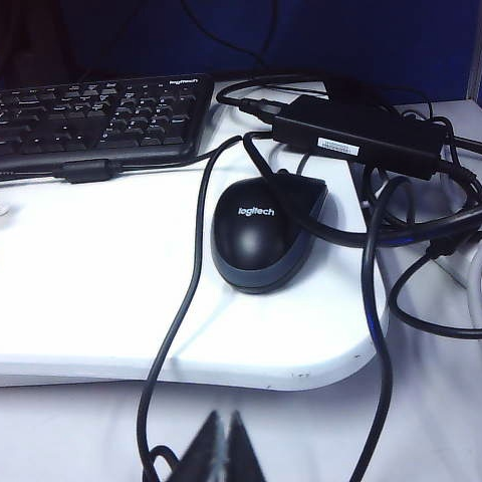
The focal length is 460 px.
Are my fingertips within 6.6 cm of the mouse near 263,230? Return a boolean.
False

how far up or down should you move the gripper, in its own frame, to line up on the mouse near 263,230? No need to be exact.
Down by 0.04 m.

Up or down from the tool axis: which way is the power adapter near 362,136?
Down.

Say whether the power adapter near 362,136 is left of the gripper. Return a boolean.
False

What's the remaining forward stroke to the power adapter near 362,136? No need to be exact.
0.28 m.

